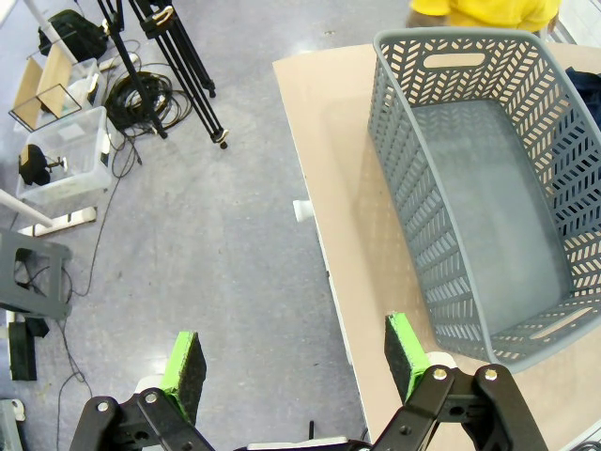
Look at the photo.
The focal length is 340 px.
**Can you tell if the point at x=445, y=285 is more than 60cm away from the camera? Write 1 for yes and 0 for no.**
0

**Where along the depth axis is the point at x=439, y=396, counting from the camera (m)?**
0.082m

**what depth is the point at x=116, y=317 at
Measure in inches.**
46.5in

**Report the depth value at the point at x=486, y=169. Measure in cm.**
35.8cm

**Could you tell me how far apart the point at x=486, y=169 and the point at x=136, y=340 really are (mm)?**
1265mm

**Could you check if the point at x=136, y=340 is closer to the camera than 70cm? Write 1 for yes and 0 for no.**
0

